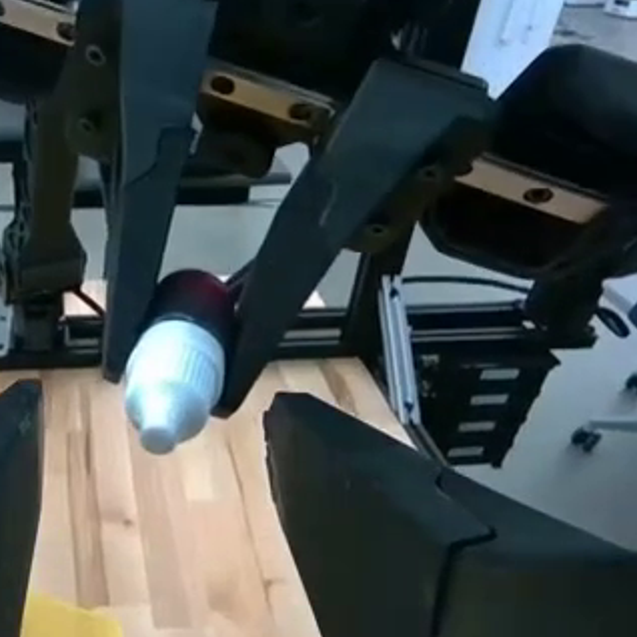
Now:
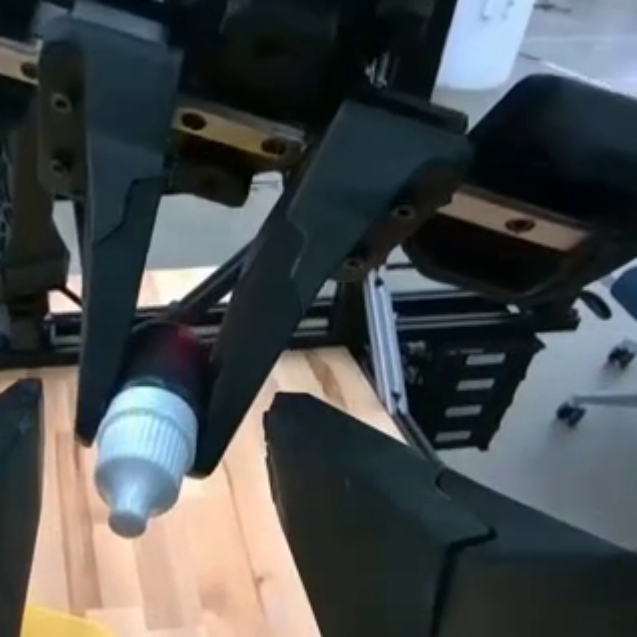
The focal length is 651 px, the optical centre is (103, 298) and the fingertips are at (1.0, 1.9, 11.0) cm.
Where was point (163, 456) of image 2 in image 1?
[194, 381]
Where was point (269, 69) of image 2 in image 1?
[300, 31]
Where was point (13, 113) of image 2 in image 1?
[43, 84]
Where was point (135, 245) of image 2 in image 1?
[166, 181]
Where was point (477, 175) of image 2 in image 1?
[499, 144]
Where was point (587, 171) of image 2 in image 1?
[607, 138]
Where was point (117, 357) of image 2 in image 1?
[145, 301]
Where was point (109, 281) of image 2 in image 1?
[140, 218]
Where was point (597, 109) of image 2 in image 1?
[619, 74]
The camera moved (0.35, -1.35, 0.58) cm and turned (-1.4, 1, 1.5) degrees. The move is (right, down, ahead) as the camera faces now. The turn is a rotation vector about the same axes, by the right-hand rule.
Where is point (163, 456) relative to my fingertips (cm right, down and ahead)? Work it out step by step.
Same point in image 1: (194, 381)
Lens distortion: small
Corrected for the turn = (194, 381) rotated by (1.4, -1, -1.5) degrees = (184, 362)
Disparity in y = 362 - 456 = -94 px
Pixels from centre = 362 - 298 = 64 px
Depth = (focal length * move down - pixels from centre * move ahead) / disparity = (651 * (-1.35) - 64 * 0.58) / (-94) = (-878.85 - 37.12) / (-94) = -915.97 / (-94) = 9.7 cm
Right of the camera = (x - centre x) * depth / focal length = (163 - 103) * 9.7 / 651 = 0.9 cm
Down from the camera = (y - centre y) * depth / focal length = (456 - 298) * 9.7 / 651 = 2.4 cm
From the fingertips = (right, down, depth) - fingertips = (0.9, 2.4, 9.7) - (1.0, 1.9, 11.0) = (-0.1, 0.5, -1.3) cm
Is that point where the fingertips would close? yes
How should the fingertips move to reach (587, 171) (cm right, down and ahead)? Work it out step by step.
Same point in image 1: (607, 138)
Lens distortion: small
Corrected for the turn = (607, 138) rotated by (1.4, -1, -1.5) degrees = (588, 110)
Disparity in y = 110 - 171 = -61 px
Pixels from centre = 110 - 298 = -188 px
Depth = (focal length * move down - pixels from centre * move ahead) / disparity = (651 * (-1.35) - (-188) * 0.58) / (-61) = (-878.85 - (-109.04)) / (-61) = -769.81 / (-61) = 12.6 cm
Right of the camera = (x - centre x) * depth / focal length = (587 - 103) * 12.6 / 651 = 9.4 cm
Down from the camera = (y - centre y) * depth / focal length = (171 - 298) * 12.6 / 651 = -2.5 cm
From the fingertips = (right, down, depth) - fingertips = (9.4, -2.5, 12.6) - (1.0, 1.9, 11.0) = (8.4, -4.4, 1.6) cm
Is that point where the fingertips would close? no
